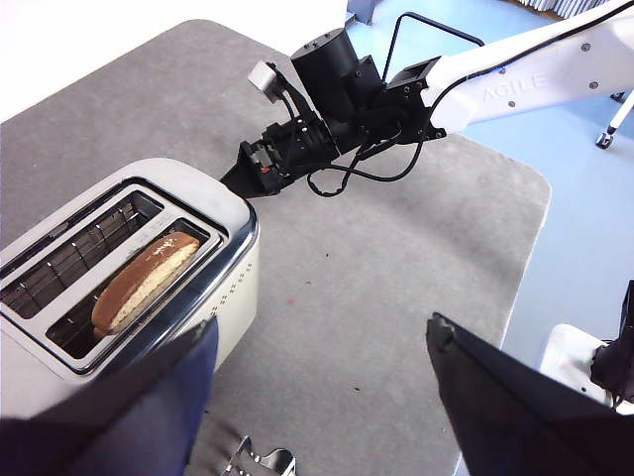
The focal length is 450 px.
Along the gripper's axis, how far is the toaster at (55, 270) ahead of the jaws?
~9.3 inches
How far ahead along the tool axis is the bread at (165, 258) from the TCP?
~8.1 inches
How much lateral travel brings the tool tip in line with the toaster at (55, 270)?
9.0 inches to the left
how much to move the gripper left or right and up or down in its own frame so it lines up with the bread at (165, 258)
4.8 inches to the left, 2.5 inches down
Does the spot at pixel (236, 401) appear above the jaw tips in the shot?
no
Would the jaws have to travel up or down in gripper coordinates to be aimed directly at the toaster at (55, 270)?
down
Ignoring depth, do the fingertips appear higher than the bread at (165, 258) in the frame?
no
